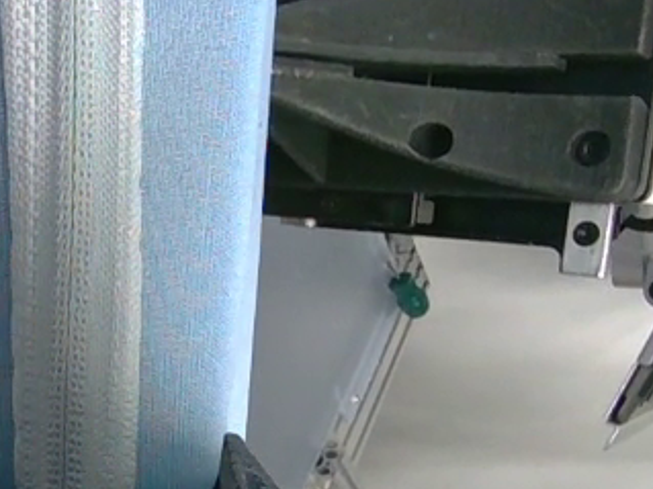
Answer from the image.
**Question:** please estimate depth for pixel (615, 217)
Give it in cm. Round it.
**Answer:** 23 centimeters

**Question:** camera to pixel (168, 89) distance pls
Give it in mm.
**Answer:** 94 millimeters

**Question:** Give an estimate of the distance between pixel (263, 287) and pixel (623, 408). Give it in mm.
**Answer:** 320 millimeters

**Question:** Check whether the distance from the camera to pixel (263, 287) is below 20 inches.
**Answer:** no

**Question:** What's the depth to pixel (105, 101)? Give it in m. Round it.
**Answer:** 0.09 meters

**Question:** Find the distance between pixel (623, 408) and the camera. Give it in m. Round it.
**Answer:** 0.72 meters

